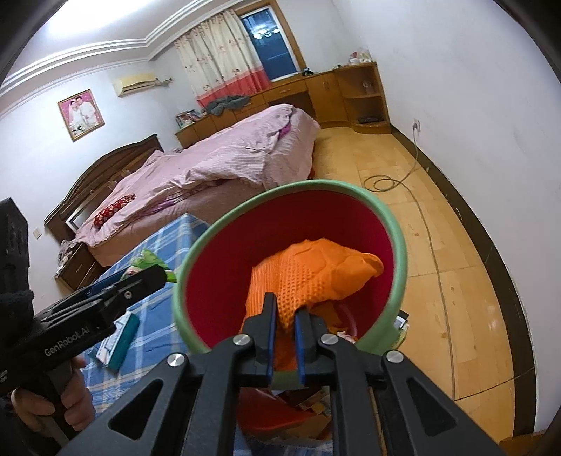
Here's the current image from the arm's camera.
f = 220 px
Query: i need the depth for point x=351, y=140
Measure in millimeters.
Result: Depth: 2022 millimeters.
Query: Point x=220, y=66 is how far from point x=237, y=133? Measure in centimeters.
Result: 232.0 centimeters
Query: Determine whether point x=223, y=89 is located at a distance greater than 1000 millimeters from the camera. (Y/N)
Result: Y
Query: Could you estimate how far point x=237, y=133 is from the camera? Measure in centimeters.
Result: 138.8 centimeters from the camera.
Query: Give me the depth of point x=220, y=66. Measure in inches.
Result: I'd estimate 95.3 inches.
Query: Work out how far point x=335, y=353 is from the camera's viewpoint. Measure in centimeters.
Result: Close to 7.1 centimeters.
